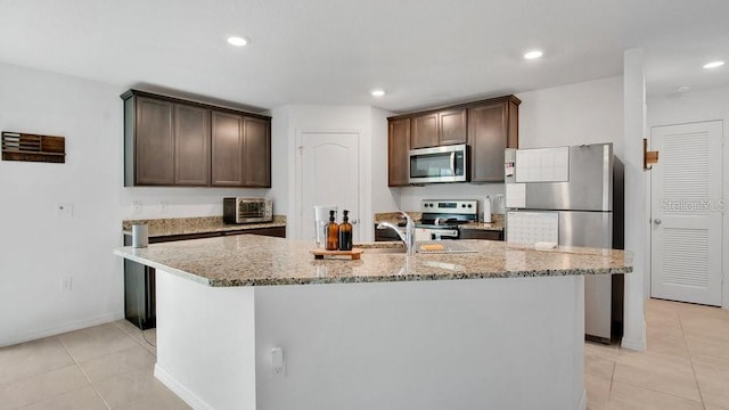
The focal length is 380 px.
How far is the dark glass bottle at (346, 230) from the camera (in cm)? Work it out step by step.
Endpoints: (345, 210), (345, 250)
Real size ≈ 21.0 cm
Size in pixels = 250 - 210 = 40 px
Distance = focal length · real size / size in pixels = 380 · 21.0 / 40 = 199.5 cm
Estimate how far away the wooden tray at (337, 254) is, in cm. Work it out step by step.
Endpoints: (310, 252), (363, 252)
Real size ≈ 26.4 cm
Size in pixels = 363 - 310 = 53 px
Distance = focal length · real size / size in pixels = 380 · 26.4 / 53 = 189.3 cm
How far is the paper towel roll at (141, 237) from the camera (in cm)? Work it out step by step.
Endpoints: (140, 224), (140, 248)
Real size ≈ 15.2 cm
Size in pixels = 248 - 224 = 24 px
Distance = focal length · real size / size in pixels = 380 · 15.2 / 24 = 240.7 cm
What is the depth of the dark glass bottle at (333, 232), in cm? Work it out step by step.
Endpoints: (333, 210), (331, 250)
Real size ≈ 21.1 cm
Size in pixels = √((333 - 331)² + (250 - 210)²) = 40 px
Distance = focal length · real size / size in pixels = 380 · 21.1 / 40 = 200.5 cm
